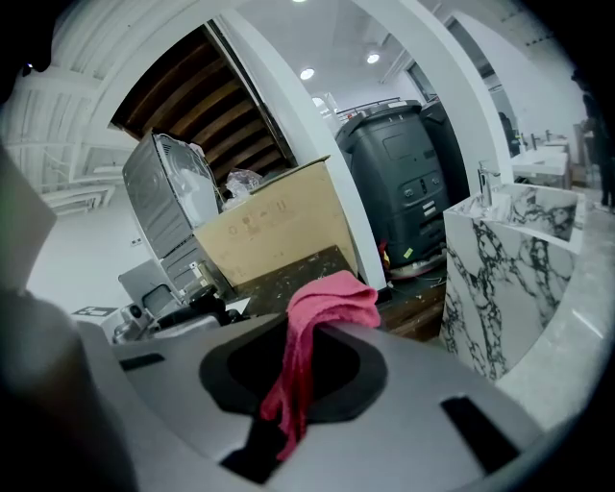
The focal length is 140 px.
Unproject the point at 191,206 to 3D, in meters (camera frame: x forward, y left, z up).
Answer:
(0.767, 0.672, 0.247)

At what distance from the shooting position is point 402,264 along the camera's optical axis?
0.784m

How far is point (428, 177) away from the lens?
0.615m

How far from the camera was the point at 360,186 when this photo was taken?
785 millimetres

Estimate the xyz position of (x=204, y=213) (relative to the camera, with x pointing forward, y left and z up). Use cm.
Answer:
(84.0, 62.4, 20.9)

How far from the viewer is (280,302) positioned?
318 mm

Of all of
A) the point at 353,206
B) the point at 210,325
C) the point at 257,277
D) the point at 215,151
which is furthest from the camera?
the point at 215,151

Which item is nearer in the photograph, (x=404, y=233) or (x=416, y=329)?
(x=416, y=329)

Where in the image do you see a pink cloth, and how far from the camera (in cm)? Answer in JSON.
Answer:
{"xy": [327, 297], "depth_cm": 10.1}

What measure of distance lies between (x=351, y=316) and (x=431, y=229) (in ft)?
3.200

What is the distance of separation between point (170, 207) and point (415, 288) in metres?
1.564

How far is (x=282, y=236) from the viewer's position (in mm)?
461

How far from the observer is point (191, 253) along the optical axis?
0.802m

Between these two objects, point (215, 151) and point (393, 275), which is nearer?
point (393, 275)

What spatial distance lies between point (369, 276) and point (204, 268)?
2.530ft

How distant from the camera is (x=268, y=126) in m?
1.473

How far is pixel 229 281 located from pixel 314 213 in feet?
1.430

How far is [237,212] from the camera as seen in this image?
16.69 inches
